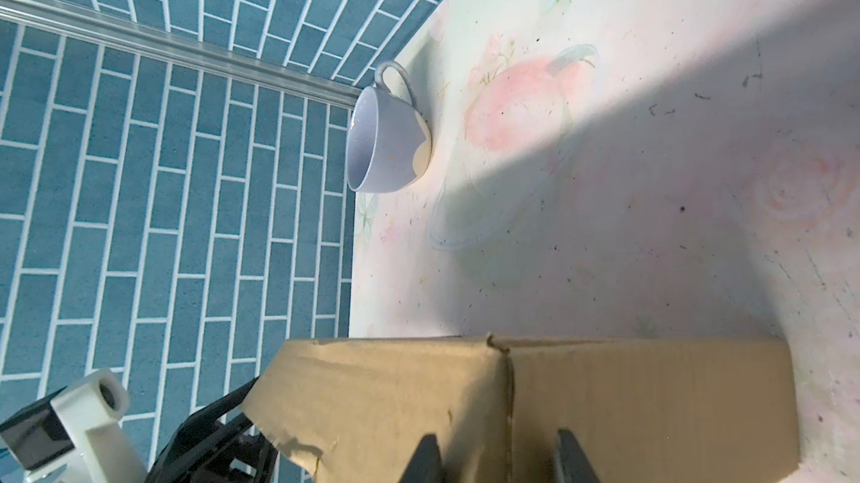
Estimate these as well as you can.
Question: Starting from the middle of the photo, should the arm slide left or right to avoid the paper box at 679,413?
Answer: Left.

Question: To tap the white mug on the edge farthest from the gripper, which edge should the gripper aim for, left or right as seen by the camera?
Answer: Left.

